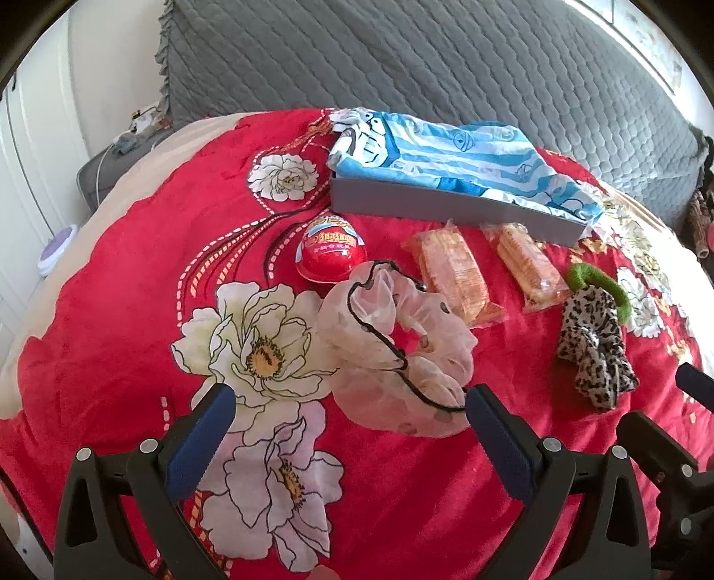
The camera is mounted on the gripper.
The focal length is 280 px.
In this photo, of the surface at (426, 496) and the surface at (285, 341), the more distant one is the surface at (285, 341).
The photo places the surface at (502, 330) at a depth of 178 mm.
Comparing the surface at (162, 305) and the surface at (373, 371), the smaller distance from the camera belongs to the surface at (373, 371).
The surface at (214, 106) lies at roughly 491 mm from the camera.
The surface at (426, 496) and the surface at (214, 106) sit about 806 mm from each other.
